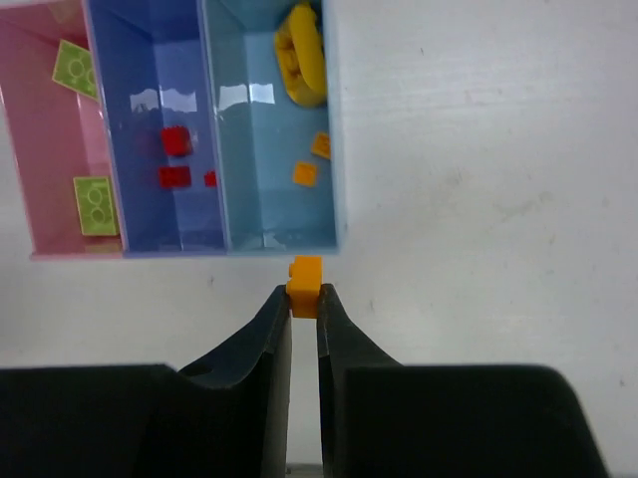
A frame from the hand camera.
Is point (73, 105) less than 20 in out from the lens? Yes.
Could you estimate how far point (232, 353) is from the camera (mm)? About 84 mm.
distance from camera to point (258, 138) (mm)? Estimated at 308 mm.
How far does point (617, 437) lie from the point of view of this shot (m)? The camera is 0.320 m from point (617, 437).
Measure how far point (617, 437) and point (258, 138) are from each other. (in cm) Roughly 38.0 cm in a straight line.
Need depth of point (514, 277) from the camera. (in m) Depth: 0.307 m.
